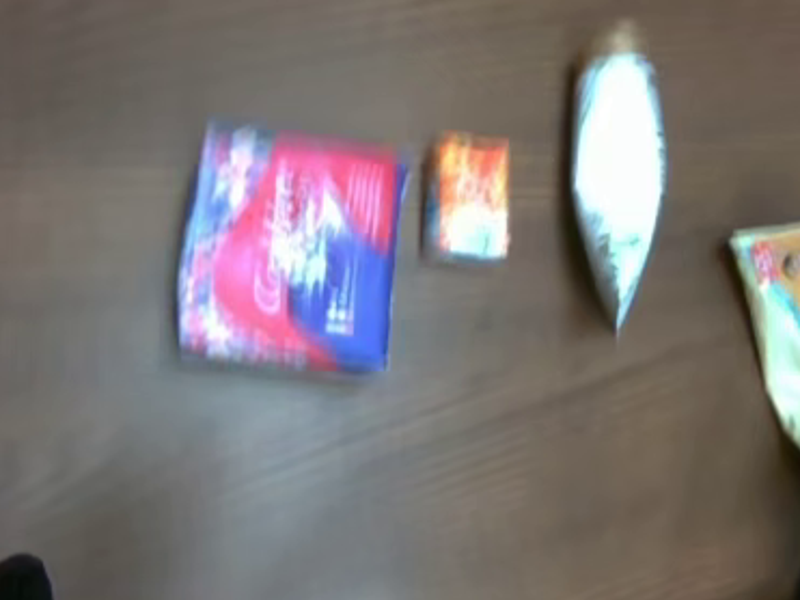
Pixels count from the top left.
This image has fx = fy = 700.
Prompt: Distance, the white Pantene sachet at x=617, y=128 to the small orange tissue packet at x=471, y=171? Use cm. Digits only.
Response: 11.0

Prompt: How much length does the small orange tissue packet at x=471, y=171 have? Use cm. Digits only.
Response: 8.6

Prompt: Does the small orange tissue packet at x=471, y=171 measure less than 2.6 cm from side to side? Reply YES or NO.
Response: NO

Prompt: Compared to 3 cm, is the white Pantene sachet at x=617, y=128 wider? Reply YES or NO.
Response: YES

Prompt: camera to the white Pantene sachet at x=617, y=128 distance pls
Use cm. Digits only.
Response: 48.3

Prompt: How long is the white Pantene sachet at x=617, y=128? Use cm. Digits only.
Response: 22.6

